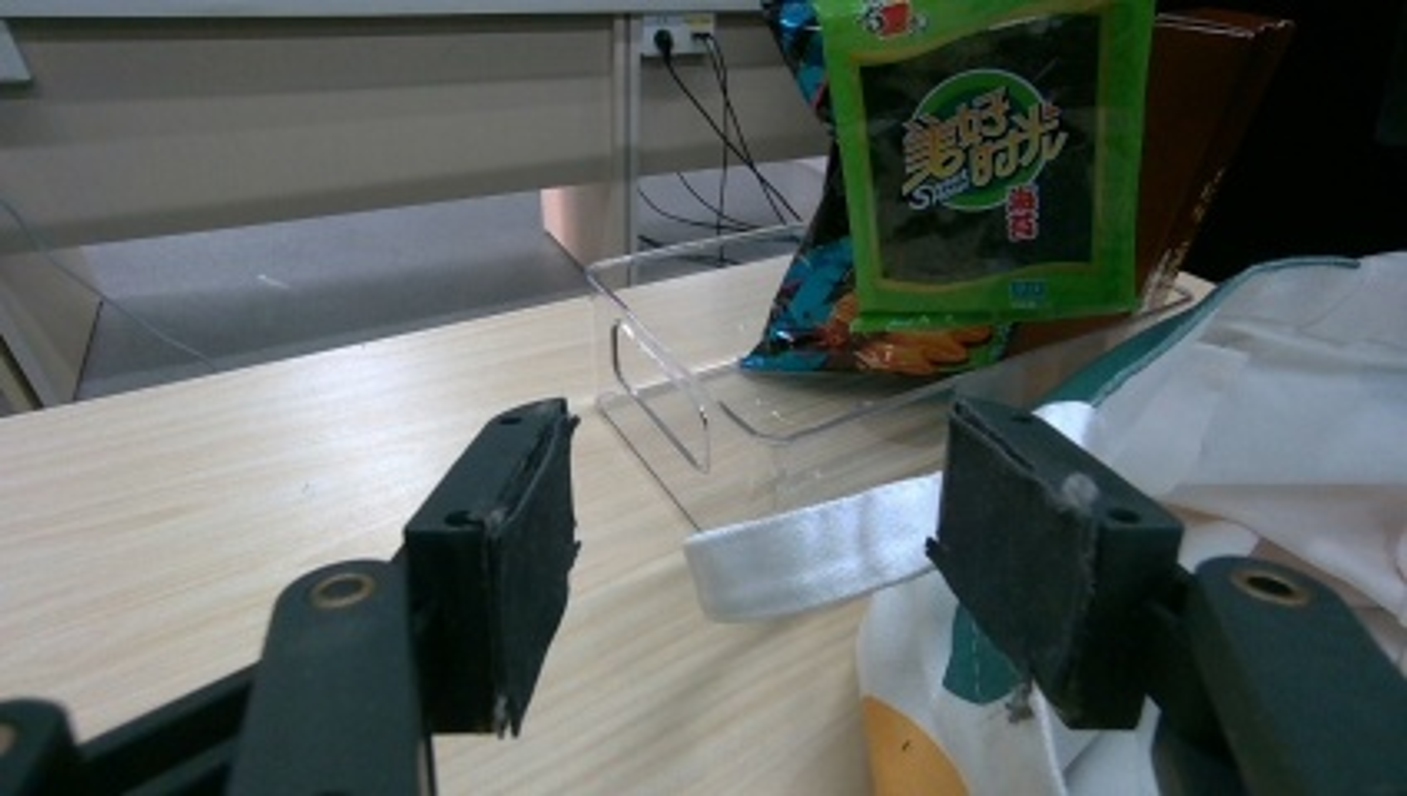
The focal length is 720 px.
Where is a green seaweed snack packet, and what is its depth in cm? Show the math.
Pixel: (983, 87)
Edge pixels: (844, 165), (1136, 165)
Apparent size = 1136 - 844 = 292 px
True size: about 11.1 cm
Depth = focal length * true size / apparent size = 720 * 11.1 / 292 = 27.4 cm
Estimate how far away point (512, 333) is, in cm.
44.0
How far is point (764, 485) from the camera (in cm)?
25.3
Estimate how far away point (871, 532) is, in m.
0.17
